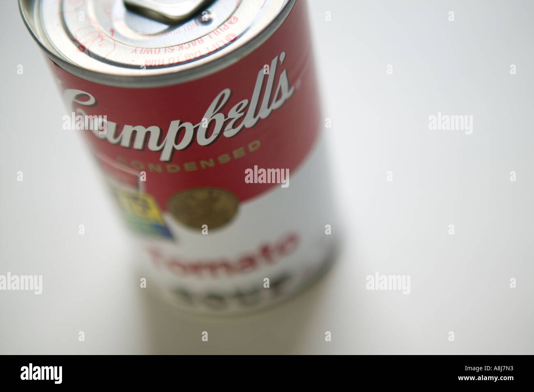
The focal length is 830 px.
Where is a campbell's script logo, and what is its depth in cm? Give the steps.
Location: (210, 115)
Edges: (96, 135), (293, 92)
Size in the image = √((293 − 96)² + (135 − 92)²) = 202 px
Real size ≈ 5.1 cm
Depth = focal length × real size ÷ size in the image = 830 × 5.1 ÷ 202 = 21.0 cm
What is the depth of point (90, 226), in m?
0.30
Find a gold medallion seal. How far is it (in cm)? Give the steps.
Location: (203, 207)
Edges: (167, 207), (237, 207)
Size in the image = 237 − 167 = 70 px
Real size ≈ 1.9 cm
Depth = focal length × real size ÷ size in the image = 830 × 1.9 ÷ 70 = 22.5 cm
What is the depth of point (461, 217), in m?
0.29
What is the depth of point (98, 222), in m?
0.30
